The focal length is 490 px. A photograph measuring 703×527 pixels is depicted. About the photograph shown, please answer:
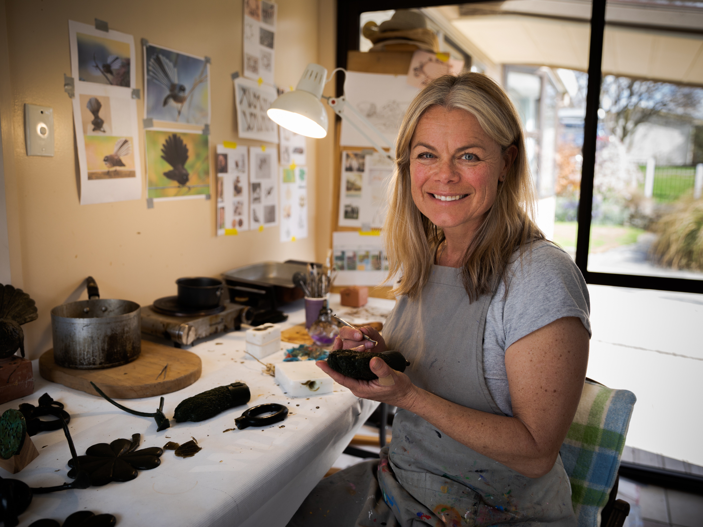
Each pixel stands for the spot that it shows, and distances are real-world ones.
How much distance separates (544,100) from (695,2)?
2395 mm

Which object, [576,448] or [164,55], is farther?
[164,55]

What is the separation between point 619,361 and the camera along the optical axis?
2.70 metres

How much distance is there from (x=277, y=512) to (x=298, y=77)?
236 centimetres

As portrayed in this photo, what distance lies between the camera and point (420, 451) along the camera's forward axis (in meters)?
1.15

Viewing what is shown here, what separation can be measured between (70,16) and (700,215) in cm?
576

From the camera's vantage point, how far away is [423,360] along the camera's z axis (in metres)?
1.22

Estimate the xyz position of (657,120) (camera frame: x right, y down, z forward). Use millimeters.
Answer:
(3167, -1475, 5006)

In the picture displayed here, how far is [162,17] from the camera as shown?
1.88m

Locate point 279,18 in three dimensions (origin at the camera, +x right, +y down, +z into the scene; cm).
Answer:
(-38, -130, 257)

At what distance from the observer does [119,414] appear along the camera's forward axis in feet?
4.02

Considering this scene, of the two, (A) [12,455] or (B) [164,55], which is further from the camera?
(B) [164,55]

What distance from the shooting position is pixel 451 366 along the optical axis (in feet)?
3.77

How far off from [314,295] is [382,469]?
856mm

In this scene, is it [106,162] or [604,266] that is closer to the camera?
[106,162]

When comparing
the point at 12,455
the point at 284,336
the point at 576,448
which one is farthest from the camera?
the point at 284,336

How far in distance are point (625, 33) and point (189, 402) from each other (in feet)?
14.6

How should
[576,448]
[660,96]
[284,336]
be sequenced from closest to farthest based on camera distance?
[576,448] < [284,336] < [660,96]

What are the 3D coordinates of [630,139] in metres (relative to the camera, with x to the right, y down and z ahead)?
(2.83, -1.25, 4.90)

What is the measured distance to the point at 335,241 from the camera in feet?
8.89

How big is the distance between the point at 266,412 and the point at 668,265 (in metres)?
5.60

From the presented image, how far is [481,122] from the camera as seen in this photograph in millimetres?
1114

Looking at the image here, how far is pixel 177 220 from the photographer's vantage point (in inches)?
80.6
